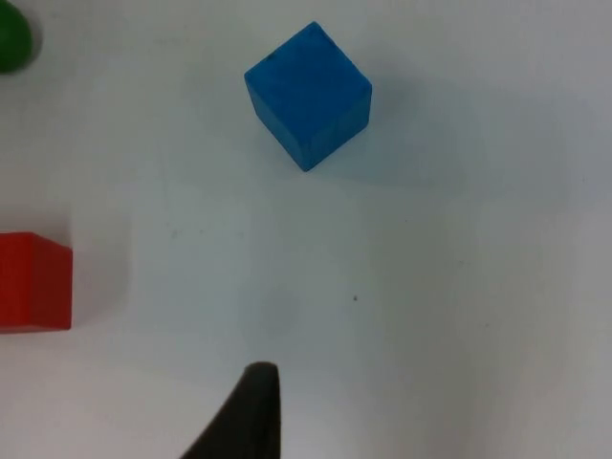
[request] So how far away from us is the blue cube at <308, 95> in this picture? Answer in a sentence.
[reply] The blue cube at <308, 95> appears at a camera distance of 12.0 inches.
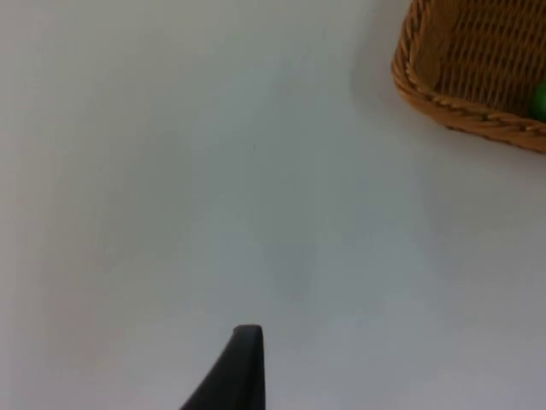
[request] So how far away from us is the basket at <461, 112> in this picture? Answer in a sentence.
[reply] The basket at <461, 112> appears at a camera distance of 12.6 inches.
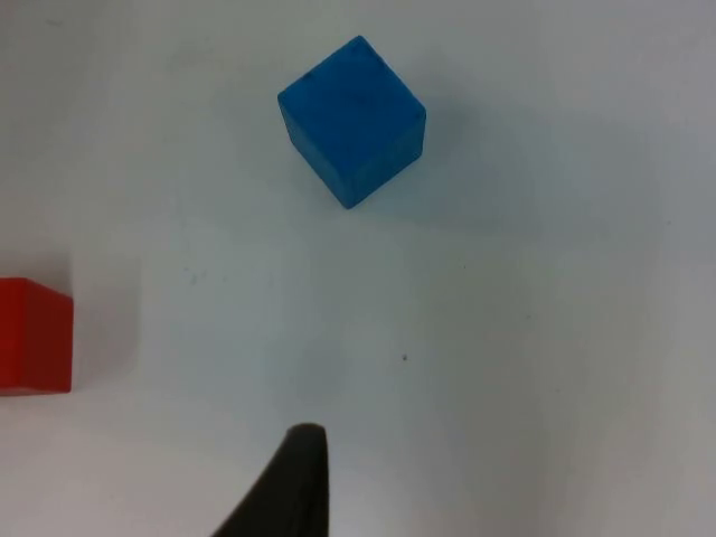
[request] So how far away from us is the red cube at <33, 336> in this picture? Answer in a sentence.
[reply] The red cube at <33, 336> appears at a camera distance of 11.8 inches.
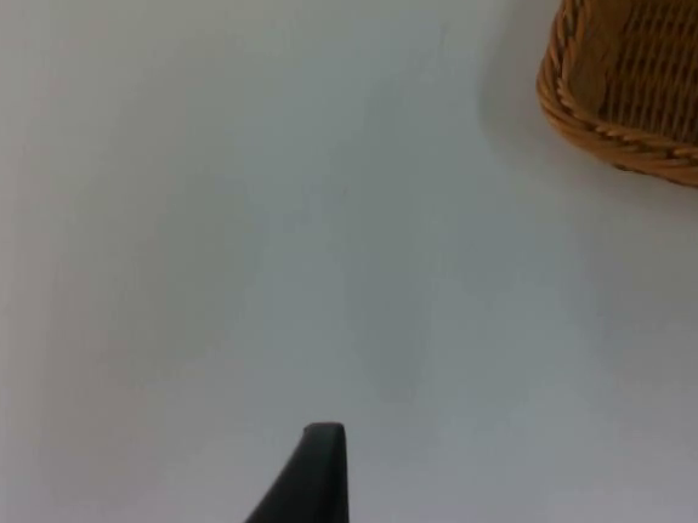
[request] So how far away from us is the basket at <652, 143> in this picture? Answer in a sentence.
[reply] The basket at <652, 143> appears at a camera distance of 12.6 inches.
